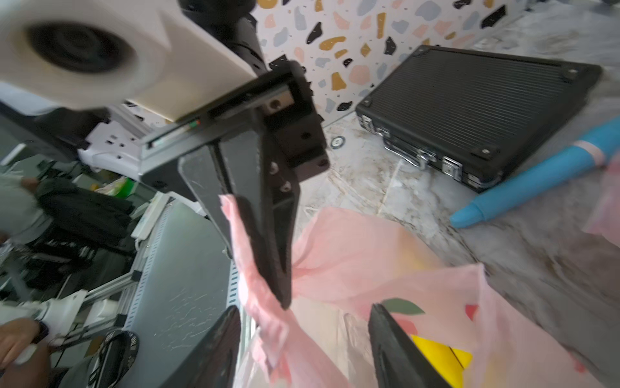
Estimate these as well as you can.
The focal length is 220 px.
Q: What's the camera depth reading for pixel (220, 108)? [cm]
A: 11.2 cm
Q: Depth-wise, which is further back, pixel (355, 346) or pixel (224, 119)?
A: pixel (355, 346)
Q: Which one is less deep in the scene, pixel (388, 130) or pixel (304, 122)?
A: pixel (304, 122)
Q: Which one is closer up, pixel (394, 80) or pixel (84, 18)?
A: pixel (84, 18)
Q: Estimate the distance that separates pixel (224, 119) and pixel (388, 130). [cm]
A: 38.9 cm
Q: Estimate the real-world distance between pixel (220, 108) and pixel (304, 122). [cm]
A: 4.4 cm
